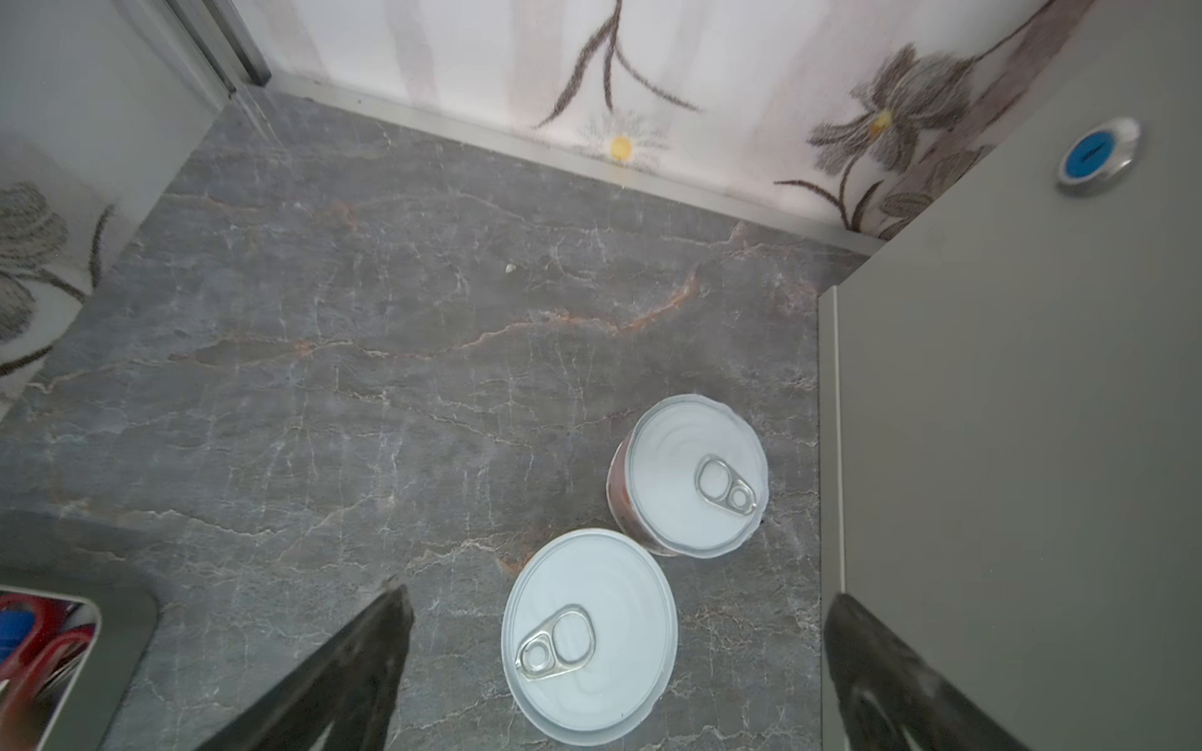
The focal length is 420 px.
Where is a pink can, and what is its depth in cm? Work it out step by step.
Location: (686, 483)
Opposite edges: (630, 433), (754, 531)
Size in pixels = √((754 − 630)² + (531 − 433)²) = 158 px
True size ≈ 7.5 cm
Depth = focal length × true size / size in pixels = 420 × 7.5 / 158 = 19.9 cm
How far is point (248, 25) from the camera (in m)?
0.319
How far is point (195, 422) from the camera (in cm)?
23.4
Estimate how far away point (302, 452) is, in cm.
23.8
